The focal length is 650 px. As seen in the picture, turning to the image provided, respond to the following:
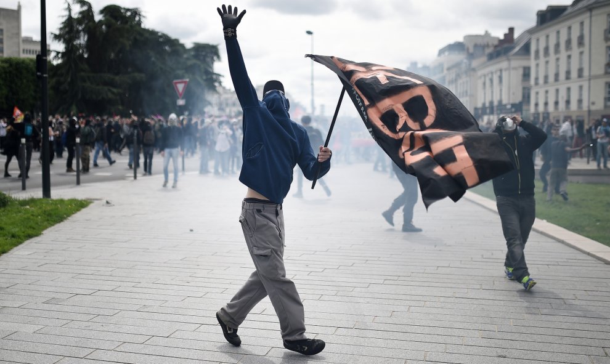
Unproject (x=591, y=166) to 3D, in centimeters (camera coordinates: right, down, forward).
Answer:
(1159, -62, 2648)

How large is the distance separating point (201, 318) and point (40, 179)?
14972mm

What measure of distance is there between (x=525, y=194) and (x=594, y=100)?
58077 millimetres

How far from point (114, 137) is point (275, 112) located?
33.2 m

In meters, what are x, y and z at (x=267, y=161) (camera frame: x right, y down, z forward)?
(-0.25, -0.13, 4.31)

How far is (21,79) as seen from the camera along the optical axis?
56.6 m

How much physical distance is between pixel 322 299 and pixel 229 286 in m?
1.01

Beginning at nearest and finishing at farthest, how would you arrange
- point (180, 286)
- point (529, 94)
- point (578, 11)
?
1. point (180, 286)
2. point (578, 11)
3. point (529, 94)

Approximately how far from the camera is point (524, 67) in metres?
77.6

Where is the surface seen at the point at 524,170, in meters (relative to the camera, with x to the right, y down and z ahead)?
(2.25, -0.11, 6.71)

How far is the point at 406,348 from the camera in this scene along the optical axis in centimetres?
446

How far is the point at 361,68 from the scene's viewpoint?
4.52 meters

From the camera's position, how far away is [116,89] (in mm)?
52406

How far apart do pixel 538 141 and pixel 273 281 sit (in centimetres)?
380

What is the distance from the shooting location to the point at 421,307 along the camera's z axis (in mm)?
5512

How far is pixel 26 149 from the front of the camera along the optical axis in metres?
18.0

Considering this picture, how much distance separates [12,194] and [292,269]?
9.23 m

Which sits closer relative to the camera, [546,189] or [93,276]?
[93,276]

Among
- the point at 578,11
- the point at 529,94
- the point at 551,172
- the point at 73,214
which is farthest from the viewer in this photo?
the point at 529,94

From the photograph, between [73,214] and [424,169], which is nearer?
[424,169]

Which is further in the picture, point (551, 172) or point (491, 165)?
point (551, 172)

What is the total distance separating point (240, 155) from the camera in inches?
1011

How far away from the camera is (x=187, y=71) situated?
60219mm
